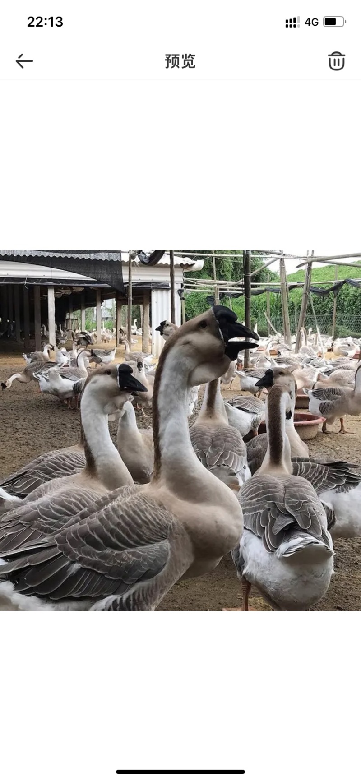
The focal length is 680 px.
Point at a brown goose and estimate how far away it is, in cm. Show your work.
Position in the image: (282, 524)
Opposite edges: (273, 386), (288, 608)
Apparent size = sqrt((288 - 273)**2 + (608 - 386)**2) = 223 px
Actual size ~ 70.0 cm
Depth = focal length * actual size / apparent size = 680 * 70.0 / 223 = 213.5 cm
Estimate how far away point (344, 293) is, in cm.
261.8
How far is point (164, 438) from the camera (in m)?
1.744
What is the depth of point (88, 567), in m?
1.712
